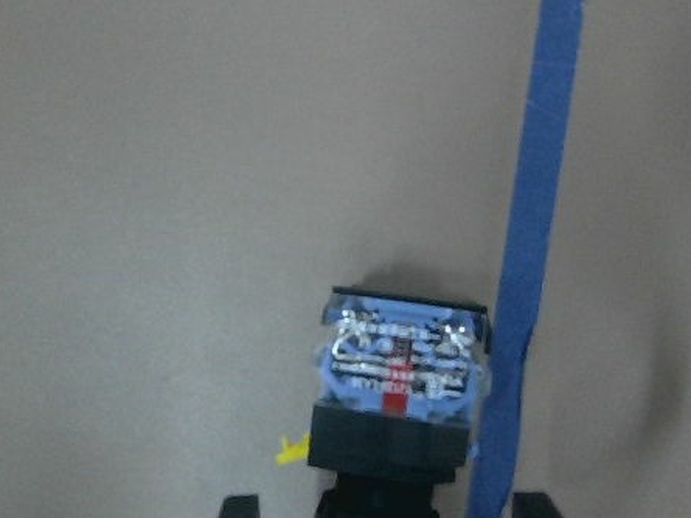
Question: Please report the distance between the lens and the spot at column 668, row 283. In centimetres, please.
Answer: 16.7 cm

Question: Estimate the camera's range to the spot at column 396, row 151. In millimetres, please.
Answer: 174 mm

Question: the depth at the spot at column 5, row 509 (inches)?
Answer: 7.4 in

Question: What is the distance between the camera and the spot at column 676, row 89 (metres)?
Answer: 0.166 m

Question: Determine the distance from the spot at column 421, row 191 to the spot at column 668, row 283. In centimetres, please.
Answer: 6.0 cm

